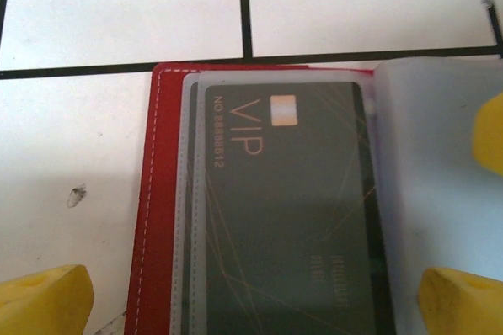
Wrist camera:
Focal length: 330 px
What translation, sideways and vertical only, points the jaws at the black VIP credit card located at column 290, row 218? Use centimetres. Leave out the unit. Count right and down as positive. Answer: 1.0, -1.3
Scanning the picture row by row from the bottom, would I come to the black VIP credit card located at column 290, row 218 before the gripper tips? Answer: no
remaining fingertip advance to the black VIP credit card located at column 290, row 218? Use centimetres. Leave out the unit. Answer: 1.3
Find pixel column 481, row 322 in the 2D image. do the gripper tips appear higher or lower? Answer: higher
